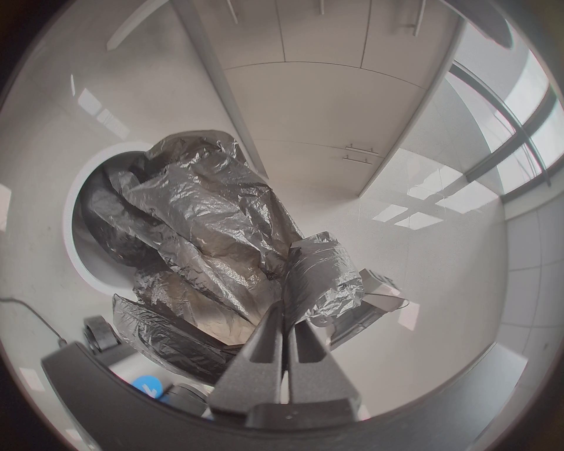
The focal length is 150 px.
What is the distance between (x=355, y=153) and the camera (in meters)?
0.632

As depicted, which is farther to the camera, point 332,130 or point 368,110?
point 332,130

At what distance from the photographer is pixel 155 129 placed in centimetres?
32.1

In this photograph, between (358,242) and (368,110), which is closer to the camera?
(368,110)

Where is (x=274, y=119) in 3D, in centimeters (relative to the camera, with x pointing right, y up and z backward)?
(-3.4, 45.4, -56.0)

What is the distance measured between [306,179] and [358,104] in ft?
2.006

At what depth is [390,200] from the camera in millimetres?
935

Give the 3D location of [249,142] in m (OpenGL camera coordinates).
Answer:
(-0.196, 0.497, -0.824)

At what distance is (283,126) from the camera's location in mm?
596

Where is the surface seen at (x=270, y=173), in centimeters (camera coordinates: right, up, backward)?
(-8.5, 36.9, -102.9)

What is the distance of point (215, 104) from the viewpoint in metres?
0.520

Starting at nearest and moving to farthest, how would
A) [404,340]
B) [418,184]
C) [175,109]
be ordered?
[175,109], [404,340], [418,184]

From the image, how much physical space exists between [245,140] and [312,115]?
45.8cm

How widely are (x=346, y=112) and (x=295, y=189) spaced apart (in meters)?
0.659

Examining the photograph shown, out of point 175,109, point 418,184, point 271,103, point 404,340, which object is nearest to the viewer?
point 175,109

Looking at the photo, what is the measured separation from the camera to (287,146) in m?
0.725

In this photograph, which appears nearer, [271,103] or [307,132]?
[271,103]

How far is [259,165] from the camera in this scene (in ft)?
3.424

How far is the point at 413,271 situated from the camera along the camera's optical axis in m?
0.785

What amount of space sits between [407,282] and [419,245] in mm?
270

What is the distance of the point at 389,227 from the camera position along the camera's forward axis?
0.891 metres

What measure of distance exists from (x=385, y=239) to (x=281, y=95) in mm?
972

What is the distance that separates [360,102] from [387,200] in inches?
30.37
